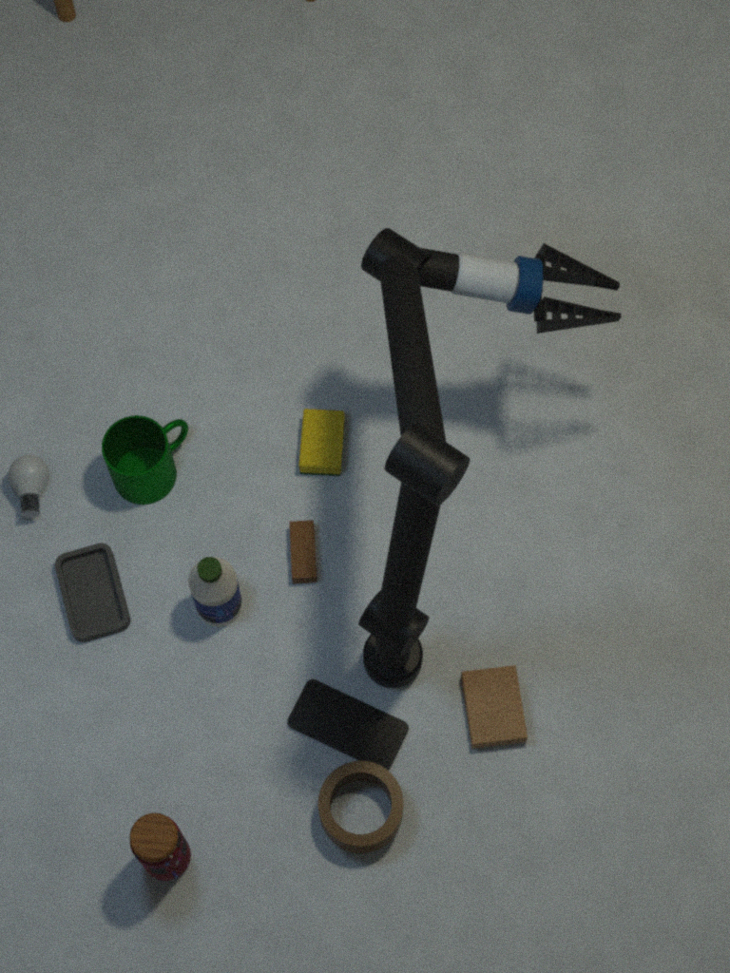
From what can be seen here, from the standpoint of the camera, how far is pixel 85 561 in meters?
2.119

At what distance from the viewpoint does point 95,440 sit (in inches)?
86.29

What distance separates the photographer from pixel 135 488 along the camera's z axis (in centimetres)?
210.3

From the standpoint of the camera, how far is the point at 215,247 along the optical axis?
231.1 centimetres

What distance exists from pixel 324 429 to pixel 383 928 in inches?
25.94

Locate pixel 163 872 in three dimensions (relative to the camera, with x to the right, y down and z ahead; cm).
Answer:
(-24.1, 46.0, 190.0)

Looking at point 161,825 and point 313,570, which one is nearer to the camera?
point 161,825

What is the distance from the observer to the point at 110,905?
1.947m

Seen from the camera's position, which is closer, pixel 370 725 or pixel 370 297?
pixel 370 725

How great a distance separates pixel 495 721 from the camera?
200.9 cm

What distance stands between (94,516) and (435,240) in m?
0.635

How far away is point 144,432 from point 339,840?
1.982 feet

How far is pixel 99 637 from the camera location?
2076mm

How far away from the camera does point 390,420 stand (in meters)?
2.200

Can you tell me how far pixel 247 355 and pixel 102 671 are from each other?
49.1 centimetres

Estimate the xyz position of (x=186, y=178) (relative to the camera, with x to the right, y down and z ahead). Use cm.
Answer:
(-26.4, -45.6, 235.8)

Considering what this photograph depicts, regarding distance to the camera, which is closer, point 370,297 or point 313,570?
point 313,570
